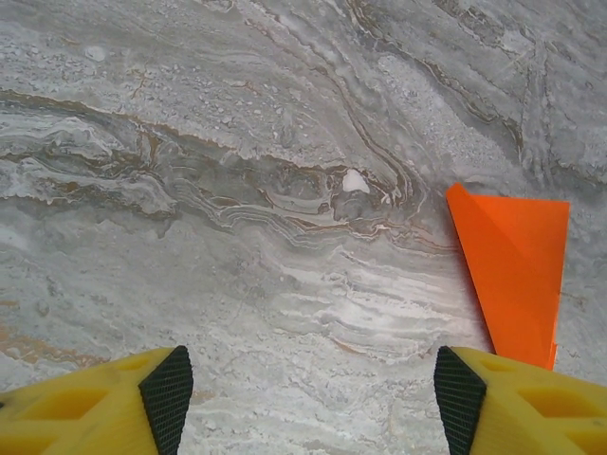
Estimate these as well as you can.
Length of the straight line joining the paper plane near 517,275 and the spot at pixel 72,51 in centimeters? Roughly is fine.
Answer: In the real scene, the paper plane near 517,275 and the spot at pixel 72,51 are separated by 32cm, point to point.
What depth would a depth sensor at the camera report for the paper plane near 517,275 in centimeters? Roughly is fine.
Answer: The paper plane near 517,275 sits 26cm from the camera.
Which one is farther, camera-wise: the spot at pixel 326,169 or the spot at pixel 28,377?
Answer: From the camera's viewpoint, the farther of the spot at pixel 326,169 and the spot at pixel 28,377 is the spot at pixel 326,169.
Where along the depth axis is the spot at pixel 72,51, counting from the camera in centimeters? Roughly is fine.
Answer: From the lens, the spot at pixel 72,51 is about 21cm away.
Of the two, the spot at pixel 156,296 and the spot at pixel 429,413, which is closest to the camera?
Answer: Of the spot at pixel 156,296 and the spot at pixel 429,413, the camera is closer to the spot at pixel 156,296.
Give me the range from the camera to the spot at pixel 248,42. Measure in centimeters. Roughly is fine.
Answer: The spot at pixel 248,42 has a depth from the camera of 26cm.
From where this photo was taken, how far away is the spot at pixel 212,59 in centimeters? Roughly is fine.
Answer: Seen from the camera, the spot at pixel 212,59 lies at a depth of 25cm.
